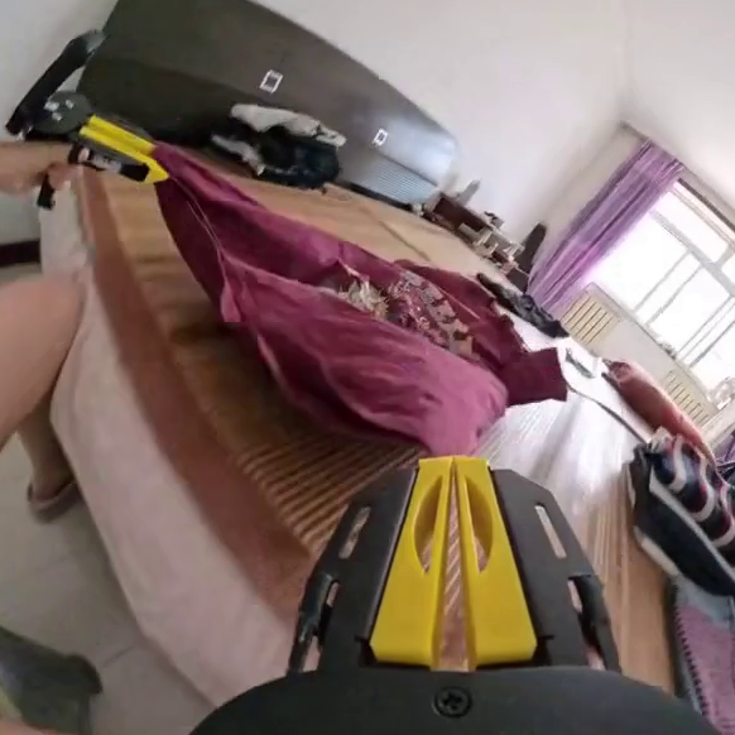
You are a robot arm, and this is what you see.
### How far does the camera sit from the point at 553,240? Answer in a sentence.
The depth is 4.6 m.

### Give the depth of the point at 675,490 relative to the camera. Answer in a sentence.
The depth is 0.6 m.

### Quick one: depth of the point at 601,565? Answer in a sentence.
I'd say 0.5 m.

### Say whether the point at 585,447 is located less than 0.52 m from the camera that shot this.
No.

### Say how far the point at 490,181 is from the point at 553,240. Tell me briefly.
Somewhere around 1.9 m.

### Where along the depth axis is the point at 507,144, counting from the camera? Tell me briefly.
Looks like 2.9 m.

### depth of the point at 490,181
Answer in a sentence.
It's roughly 3.3 m from the lens.

### Please report the distance between the lens and the point at 422,210. Tell me briefly.
Approximately 2.9 m.

